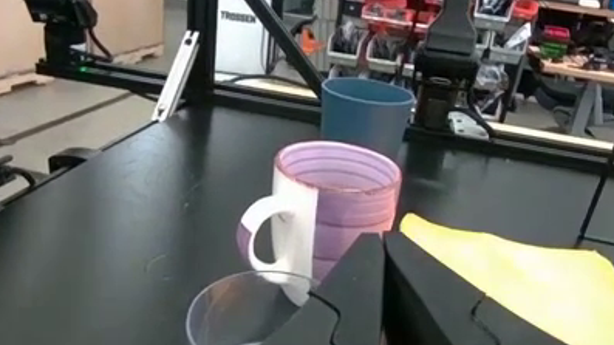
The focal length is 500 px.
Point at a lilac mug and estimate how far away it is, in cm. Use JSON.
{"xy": [330, 203], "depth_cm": 30.6}
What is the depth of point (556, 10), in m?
2.945
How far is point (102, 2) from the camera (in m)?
3.465
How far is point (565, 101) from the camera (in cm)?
293.4
